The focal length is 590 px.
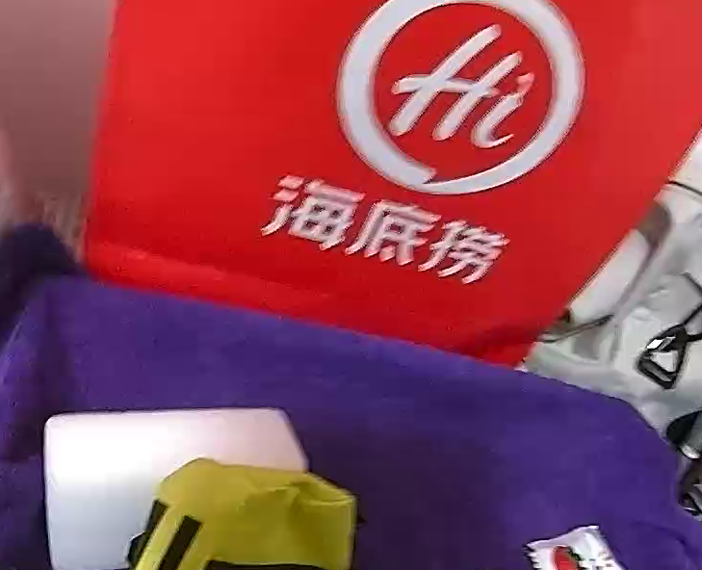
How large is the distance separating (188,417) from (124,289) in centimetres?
7.5

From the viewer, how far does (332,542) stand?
0.546 feet

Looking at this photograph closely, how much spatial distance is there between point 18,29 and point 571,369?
35.5 cm

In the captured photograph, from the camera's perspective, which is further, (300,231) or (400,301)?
(400,301)

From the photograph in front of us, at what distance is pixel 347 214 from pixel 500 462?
0.155 meters

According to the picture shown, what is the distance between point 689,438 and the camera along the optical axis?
0.330 meters

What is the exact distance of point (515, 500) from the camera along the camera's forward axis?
0.277 meters

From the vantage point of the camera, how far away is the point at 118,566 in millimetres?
158

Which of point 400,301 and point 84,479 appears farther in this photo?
point 400,301

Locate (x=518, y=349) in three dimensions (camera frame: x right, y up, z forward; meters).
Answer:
(0.087, -0.030, 0.297)

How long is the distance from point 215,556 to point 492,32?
178mm

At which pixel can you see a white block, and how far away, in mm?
[105,488], 147 mm

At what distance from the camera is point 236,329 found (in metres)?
0.241

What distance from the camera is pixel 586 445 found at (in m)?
0.308

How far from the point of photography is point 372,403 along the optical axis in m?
0.269

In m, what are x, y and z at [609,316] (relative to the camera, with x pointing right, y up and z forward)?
(0.150, -0.012, 0.322)

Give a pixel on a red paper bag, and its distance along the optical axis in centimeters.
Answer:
(385, 32), 17.5 centimeters

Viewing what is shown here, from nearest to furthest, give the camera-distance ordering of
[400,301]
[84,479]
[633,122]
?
[84,479], [633,122], [400,301]

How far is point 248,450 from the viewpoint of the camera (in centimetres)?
17.7
